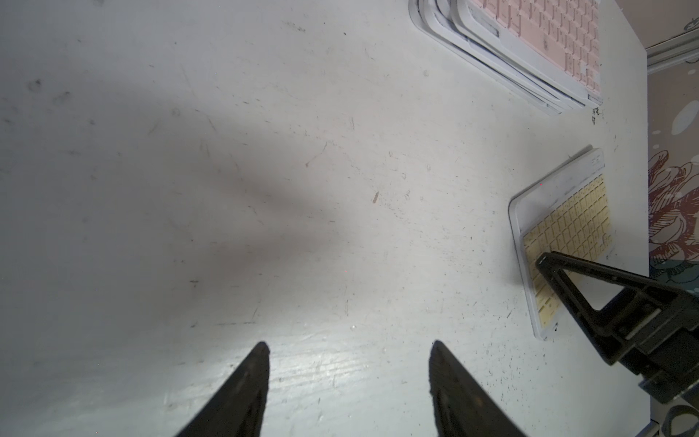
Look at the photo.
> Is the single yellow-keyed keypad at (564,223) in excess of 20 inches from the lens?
no
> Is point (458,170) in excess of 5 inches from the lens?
yes
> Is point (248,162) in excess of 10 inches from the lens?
no
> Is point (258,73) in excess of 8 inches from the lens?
no
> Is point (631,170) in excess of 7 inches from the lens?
yes
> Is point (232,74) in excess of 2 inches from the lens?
yes
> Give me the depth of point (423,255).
Its depth is about 7.3 inches.
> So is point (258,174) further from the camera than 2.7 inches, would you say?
yes
